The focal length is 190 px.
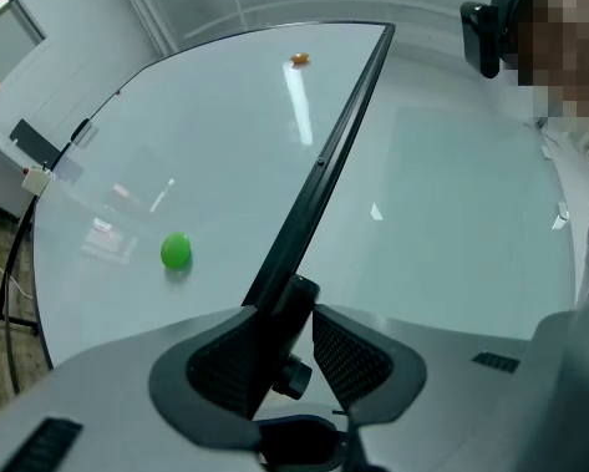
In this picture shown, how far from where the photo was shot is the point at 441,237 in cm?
67.3

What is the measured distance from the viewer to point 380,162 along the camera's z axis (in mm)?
845

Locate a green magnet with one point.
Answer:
[177, 250]

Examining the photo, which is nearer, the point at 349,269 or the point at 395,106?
the point at 349,269

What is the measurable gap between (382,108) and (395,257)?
93.6 centimetres

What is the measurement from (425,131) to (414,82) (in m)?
0.639

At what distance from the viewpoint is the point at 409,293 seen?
0.643 m

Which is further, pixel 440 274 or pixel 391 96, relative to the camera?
pixel 391 96

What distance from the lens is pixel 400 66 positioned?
1174mm

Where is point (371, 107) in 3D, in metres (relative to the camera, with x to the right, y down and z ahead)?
(0.506, -0.803, 0.999)

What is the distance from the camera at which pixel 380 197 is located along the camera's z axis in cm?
78.8

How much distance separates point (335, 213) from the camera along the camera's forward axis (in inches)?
31.84

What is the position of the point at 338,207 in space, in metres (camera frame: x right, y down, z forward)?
(0.194, -0.125, 0.816)

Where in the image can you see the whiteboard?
(193, 153)

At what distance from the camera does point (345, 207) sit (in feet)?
2.658

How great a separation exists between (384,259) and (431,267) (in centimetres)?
19.2

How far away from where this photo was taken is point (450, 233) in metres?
0.668

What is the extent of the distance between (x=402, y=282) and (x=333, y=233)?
1.093 feet
